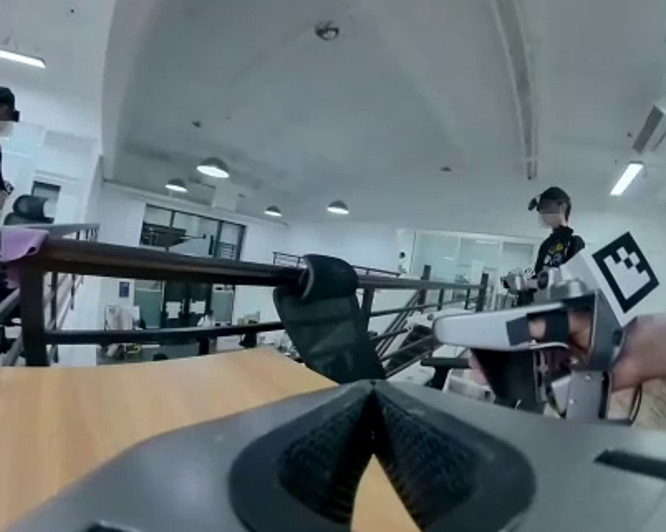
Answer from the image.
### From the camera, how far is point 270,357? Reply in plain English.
The distance between the lens and point 270,357 is 2.5 feet.

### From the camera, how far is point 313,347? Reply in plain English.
The distance between the lens and point 313,347 is 2.7 feet.

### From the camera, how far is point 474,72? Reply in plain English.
The distance between the lens and point 474,72 is 7.1 feet.

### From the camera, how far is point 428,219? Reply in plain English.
The distance between the lens and point 428,219 is 18.4 feet.

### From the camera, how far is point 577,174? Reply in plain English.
The distance between the lens and point 577,174 is 10.8 feet.

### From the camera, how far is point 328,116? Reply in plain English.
The distance between the lens and point 328,116 is 12.3 feet.

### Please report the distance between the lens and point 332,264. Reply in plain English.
From the lens, point 332,264 is about 3.2 feet away.

